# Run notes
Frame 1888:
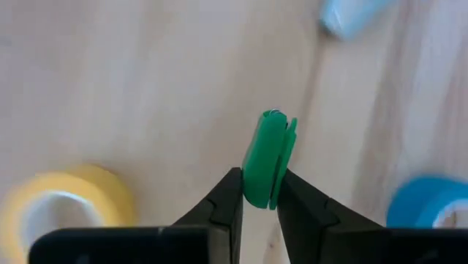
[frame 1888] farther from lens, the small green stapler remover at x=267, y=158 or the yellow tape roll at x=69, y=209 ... The yellow tape roll
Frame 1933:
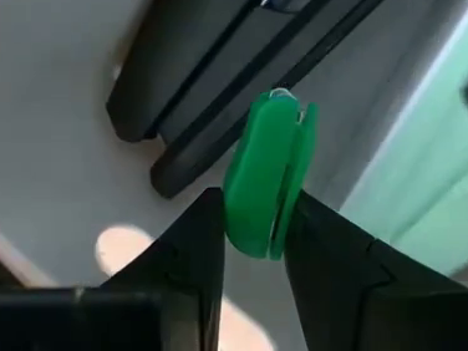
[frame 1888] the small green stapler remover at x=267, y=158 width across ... 1.7 cm
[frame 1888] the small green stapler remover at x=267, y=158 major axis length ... 3.9 cm
